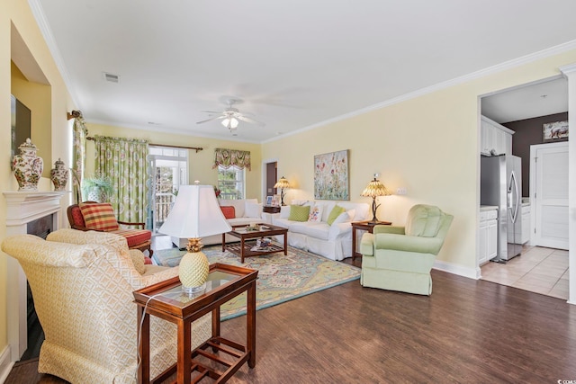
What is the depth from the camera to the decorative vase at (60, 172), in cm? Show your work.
Opposite edges: (59, 157), (59, 191)
True size across the line of sight ≈ 35.3 cm
Size in pixels = 191 − 157 = 34 px
Focal length ≈ 260 px
Depth = focal length × true size ÷ size in pixels = 260 × 35.3 ÷ 34 = 269.9 cm
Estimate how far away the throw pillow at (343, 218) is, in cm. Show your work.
Opposite edges: (331, 225), (353, 212)
True size across the line of sight ≈ 42.4 cm
Size in pixels = √((353 − 331)² + (225 − 212)²) = 26 px
Depth = focal length × true size ÷ size in pixels = 260 × 42.4 ÷ 26 = 424.0 cm
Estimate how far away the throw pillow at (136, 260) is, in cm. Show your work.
Opposite edges: (132, 249), (142, 275)
True size across the line of sight ≈ 22.1 cm
Size in pixels = √((142 − 132)² + (275 − 249)²) = 28 px
Depth = focal length × true size ÷ size in pixels = 260 × 22.1 ÷ 28 = 205.2 cm
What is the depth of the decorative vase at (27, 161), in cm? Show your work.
Opposite edges: (27, 138), (27, 191)
True size across the line of sight ≈ 37.0 cm
Size in pixels = 191 − 138 = 53 px
Depth = focal length × true size ÷ size in pixels = 260 × 37.0 ÷ 53 = 181.5 cm
